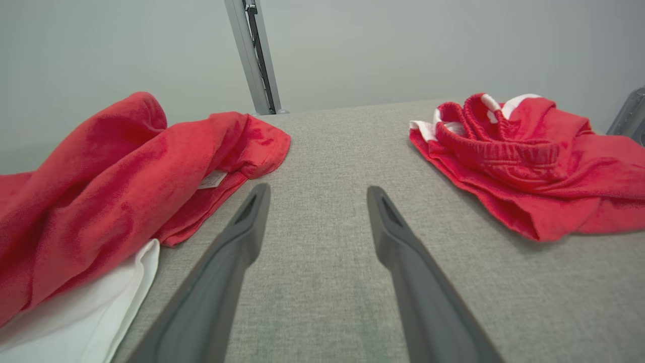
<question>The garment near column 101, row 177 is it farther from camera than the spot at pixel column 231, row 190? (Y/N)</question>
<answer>N</answer>
